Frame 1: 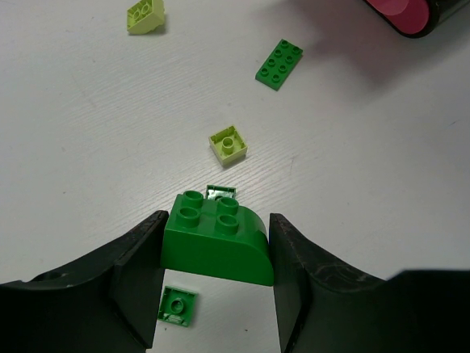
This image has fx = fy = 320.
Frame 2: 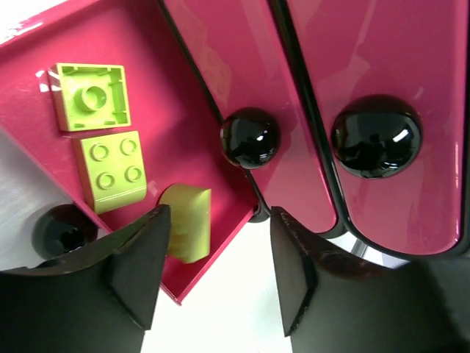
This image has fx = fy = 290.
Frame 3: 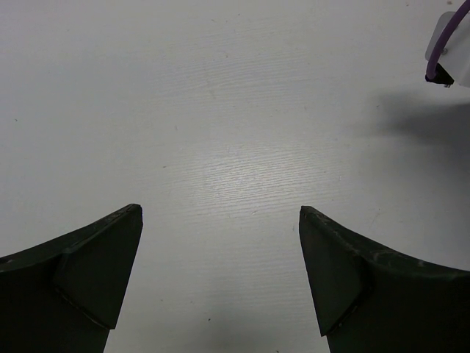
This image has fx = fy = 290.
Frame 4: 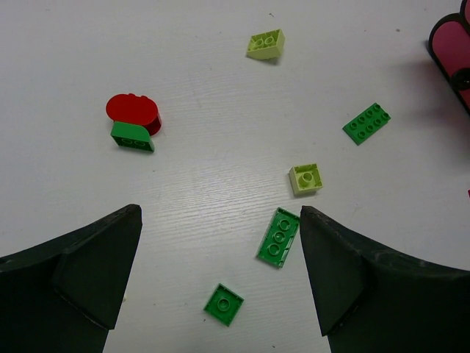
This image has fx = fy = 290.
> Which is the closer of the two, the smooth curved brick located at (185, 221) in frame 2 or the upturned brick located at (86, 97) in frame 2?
Of the two, the smooth curved brick located at (185, 221) in frame 2 and the upturned brick located at (86, 97) in frame 2, the one nearest the camera is the upturned brick.
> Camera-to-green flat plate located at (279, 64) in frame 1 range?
From where the picture was taken, the green flat plate located at (279, 64) in frame 1 is about 39.5 cm away.
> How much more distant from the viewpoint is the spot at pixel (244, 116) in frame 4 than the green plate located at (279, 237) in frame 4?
Relative to the camera, the spot at pixel (244, 116) in frame 4 is deeper than the green plate located at (279, 237) in frame 4 by 5.2 cm.
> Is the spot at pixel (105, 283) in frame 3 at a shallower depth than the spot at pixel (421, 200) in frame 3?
yes
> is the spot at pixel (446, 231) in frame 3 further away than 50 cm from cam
no
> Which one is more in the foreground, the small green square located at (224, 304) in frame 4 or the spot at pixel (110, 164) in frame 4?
In the depth comparison of the small green square located at (224, 304) in frame 4 and the spot at pixel (110, 164) in frame 4, the closer one is the small green square located at (224, 304) in frame 4.
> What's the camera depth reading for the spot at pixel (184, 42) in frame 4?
The camera sees the spot at pixel (184, 42) in frame 4 at a depth of 42.4 cm.
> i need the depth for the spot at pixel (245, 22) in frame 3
The spot at pixel (245, 22) in frame 3 sits 39.7 cm from the camera.
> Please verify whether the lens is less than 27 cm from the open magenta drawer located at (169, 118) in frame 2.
yes
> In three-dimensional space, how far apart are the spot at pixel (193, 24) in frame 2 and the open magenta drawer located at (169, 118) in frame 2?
The distance from the spot at pixel (193, 24) in frame 2 to the open magenta drawer located at (169, 118) in frame 2 is 8.1 cm.
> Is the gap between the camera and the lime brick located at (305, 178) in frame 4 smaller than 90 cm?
yes
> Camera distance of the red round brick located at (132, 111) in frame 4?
The depth of the red round brick located at (132, 111) in frame 4 is 35.1 cm.
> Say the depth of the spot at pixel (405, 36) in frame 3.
The spot at pixel (405, 36) in frame 3 lies at roughly 38.1 cm from the camera.
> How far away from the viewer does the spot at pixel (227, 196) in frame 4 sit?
The distance between the lens and the spot at pixel (227, 196) in frame 4 is 36.0 cm.
